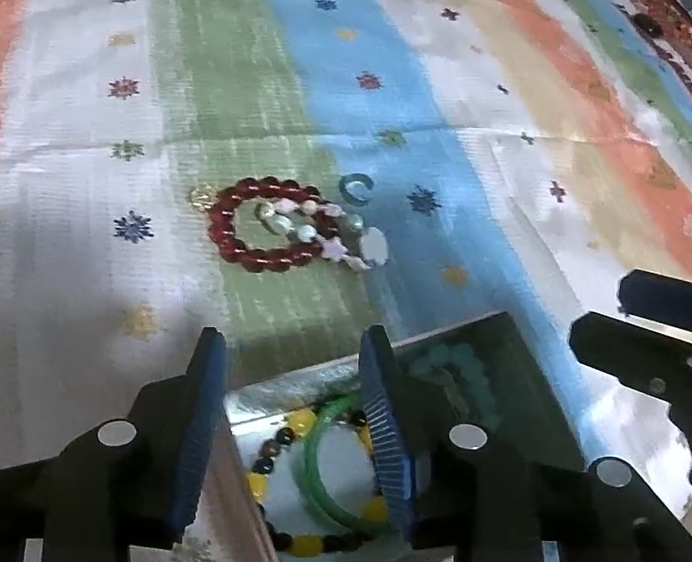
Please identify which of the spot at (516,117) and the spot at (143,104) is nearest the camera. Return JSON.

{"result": "spot at (143,104)"}

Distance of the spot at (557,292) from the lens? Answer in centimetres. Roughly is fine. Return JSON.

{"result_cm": 33}

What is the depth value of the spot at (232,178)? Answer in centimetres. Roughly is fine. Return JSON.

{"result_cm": 30}

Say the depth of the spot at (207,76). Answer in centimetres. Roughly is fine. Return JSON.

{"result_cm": 33}

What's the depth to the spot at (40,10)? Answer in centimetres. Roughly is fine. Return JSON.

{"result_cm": 31}

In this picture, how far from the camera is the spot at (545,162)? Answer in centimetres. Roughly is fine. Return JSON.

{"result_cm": 41}

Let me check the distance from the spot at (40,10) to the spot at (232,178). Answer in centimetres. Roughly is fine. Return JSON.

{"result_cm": 24}

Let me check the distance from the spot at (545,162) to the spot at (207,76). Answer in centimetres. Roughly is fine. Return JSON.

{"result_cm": 29}

